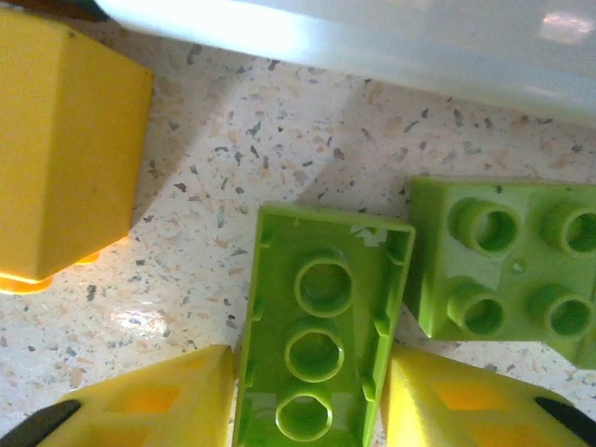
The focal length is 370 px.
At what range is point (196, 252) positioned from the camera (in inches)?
3.45

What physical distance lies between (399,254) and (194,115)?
0.178 ft

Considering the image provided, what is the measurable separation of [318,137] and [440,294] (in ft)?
0.138

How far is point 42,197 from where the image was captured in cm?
5.3

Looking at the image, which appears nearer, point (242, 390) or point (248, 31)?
point (248, 31)

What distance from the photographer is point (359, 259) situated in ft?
0.266

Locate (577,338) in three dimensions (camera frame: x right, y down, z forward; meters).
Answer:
(0.052, 0.021, 0.067)

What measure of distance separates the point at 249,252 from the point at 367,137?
0.038 meters

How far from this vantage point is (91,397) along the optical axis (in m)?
0.064

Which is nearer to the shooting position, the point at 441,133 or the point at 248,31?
the point at 248,31

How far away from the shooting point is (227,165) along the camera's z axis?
0.273ft

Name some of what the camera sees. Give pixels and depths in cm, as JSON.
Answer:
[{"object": "yellow lego", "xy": [64, 140], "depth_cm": 5.4}, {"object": "table", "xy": [234, 168], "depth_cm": 8.4}, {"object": "square green lego", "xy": [503, 271], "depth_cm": 6.7}]

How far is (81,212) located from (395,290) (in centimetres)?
6.2

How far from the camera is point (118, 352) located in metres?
0.093

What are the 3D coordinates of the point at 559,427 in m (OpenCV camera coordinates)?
(0.039, 0.030, 0.055)

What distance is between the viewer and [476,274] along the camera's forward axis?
6.8 centimetres

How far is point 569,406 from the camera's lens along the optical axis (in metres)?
0.060
